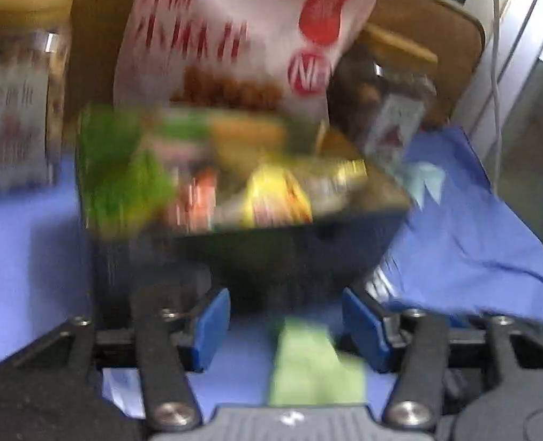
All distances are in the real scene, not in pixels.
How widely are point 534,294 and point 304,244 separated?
0.30 metres

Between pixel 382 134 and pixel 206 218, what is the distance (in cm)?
27.2

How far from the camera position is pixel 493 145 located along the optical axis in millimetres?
573

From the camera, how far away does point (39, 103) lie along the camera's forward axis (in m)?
0.24

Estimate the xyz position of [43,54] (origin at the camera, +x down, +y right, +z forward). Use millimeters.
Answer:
(-113, -162, 229)

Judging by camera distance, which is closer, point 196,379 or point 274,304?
point 196,379

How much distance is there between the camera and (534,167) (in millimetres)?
521

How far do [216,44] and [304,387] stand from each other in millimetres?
255

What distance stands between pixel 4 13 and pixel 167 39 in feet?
0.44

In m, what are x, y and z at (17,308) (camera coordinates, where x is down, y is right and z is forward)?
(0.053, -0.149, 0.196)

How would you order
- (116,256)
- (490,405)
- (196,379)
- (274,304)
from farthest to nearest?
1. (274,304)
2. (196,379)
3. (116,256)
4. (490,405)

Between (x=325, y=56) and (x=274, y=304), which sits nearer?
(x=274, y=304)

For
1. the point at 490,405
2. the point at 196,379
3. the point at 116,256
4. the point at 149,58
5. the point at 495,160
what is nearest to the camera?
the point at 490,405

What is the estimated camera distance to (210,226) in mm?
186

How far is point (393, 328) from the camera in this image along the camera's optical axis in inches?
3.90

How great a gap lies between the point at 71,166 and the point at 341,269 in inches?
9.72

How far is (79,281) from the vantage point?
230 mm

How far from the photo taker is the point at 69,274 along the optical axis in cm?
23.1

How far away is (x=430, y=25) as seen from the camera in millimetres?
445

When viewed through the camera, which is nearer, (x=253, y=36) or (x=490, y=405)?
(x=490, y=405)

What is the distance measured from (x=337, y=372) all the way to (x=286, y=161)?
138 mm

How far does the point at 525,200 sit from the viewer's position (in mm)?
543

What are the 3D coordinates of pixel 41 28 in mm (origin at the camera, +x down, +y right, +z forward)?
(-131, -164, 221)
